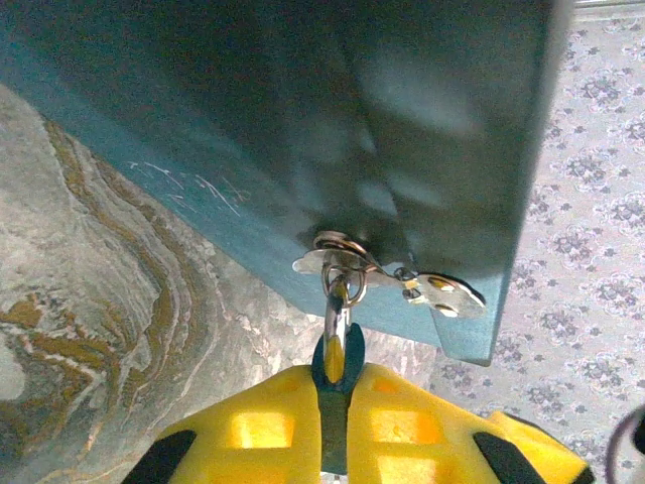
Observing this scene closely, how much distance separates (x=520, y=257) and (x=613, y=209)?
5.33 inches

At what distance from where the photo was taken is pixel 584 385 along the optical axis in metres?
0.541

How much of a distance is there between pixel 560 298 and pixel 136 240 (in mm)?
615

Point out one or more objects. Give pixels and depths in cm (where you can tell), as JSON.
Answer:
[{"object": "silvery latch plate", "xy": [443, 294]}, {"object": "tin", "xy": [302, 121]}, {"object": "tiny blue-grey metal padlock", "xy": [338, 361], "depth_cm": 8.8}, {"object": "small silvery metal ring", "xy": [341, 247]}]

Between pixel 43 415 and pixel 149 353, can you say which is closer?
pixel 43 415

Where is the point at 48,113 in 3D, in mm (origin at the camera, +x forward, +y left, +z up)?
(66, 46, 22)

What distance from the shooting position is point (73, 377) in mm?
79

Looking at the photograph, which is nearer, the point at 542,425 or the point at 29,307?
the point at 29,307

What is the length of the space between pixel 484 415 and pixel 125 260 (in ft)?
2.080

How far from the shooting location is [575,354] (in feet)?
1.796

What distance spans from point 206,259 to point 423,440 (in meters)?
0.071

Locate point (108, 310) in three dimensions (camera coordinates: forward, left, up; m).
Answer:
(0.084, 0.046, -0.015)

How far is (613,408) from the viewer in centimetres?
52.7

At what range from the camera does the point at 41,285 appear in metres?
0.071

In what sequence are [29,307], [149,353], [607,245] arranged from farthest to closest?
1. [607,245]
2. [149,353]
3. [29,307]

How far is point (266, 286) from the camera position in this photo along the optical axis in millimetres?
142

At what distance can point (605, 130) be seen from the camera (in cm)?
55.6

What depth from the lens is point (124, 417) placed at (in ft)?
0.305
